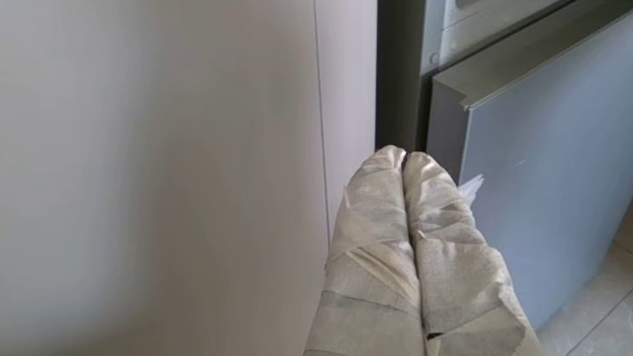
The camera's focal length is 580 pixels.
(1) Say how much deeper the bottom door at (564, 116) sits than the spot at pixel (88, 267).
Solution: Roughly 0.221 m farther from the camera.
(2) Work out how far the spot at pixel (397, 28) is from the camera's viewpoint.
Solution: The depth is 0.532 m.
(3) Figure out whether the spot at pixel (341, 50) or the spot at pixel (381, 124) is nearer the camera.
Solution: Pretty sure it's the spot at pixel (341, 50).
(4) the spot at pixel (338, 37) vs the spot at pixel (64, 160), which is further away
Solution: I'd go with the spot at pixel (338, 37).
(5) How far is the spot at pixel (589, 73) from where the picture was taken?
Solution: The depth is 0.638 m.
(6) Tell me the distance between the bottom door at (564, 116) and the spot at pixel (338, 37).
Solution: Estimated: 0.321 m.
